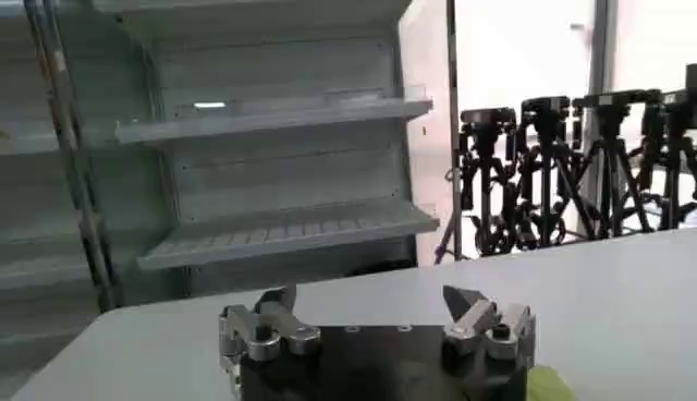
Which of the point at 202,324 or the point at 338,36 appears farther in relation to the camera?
the point at 338,36

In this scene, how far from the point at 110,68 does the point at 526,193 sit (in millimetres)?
1413

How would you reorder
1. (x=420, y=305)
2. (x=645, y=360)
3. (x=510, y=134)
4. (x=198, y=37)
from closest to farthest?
(x=645, y=360) → (x=420, y=305) → (x=510, y=134) → (x=198, y=37)

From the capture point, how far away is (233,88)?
1345 millimetres

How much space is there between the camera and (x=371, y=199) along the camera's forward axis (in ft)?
4.72

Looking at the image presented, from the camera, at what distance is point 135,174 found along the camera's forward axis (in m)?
1.10

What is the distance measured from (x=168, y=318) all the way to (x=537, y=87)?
184.4 cm

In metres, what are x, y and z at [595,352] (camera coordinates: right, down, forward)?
(0.258, 0.155, 0.374)

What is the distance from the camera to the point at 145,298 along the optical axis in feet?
3.51

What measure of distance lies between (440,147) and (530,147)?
1.123 feet

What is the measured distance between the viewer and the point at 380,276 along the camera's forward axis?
2.006ft

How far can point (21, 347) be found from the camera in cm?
133.9

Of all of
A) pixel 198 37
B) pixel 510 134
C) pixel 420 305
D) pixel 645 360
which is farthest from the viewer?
pixel 198 37

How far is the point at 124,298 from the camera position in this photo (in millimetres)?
958

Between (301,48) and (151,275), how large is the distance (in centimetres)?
95.5

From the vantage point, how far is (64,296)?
134.9 cm

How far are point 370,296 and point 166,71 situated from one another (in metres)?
1.21

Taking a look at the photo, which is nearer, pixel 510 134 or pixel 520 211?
pixel 510 134

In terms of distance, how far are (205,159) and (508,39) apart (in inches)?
57.05

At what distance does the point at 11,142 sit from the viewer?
3.037 feet

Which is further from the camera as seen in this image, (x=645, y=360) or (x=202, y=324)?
(x=202, y=324)

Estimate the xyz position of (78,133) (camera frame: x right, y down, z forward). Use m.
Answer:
(-0.650, -0.171, 0.855)

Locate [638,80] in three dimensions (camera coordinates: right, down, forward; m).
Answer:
(1.441, -0.622, 1.776)
